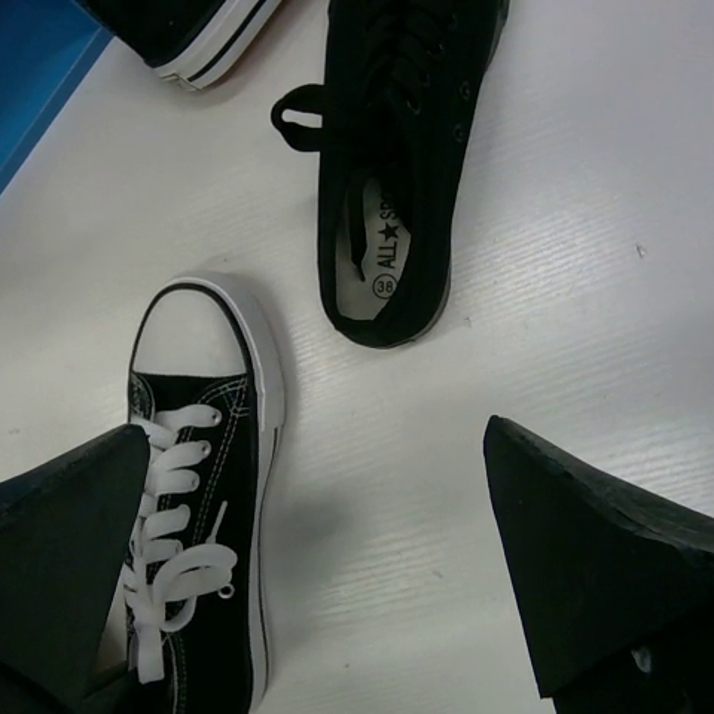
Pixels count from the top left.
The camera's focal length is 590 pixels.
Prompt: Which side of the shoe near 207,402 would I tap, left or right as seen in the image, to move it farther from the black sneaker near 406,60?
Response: right

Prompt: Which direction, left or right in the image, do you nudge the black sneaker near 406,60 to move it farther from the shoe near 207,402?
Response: right

